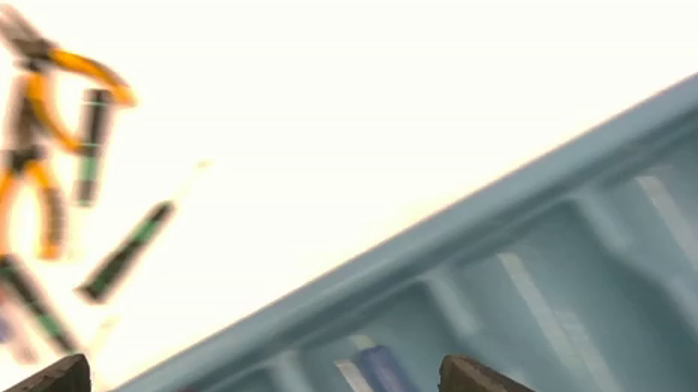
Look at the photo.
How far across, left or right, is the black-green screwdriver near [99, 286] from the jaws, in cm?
left: 13.0 centimetres
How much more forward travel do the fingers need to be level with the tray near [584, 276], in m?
0.192 metres
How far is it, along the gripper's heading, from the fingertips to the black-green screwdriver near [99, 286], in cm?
22.1 centimetres
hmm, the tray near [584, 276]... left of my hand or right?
right
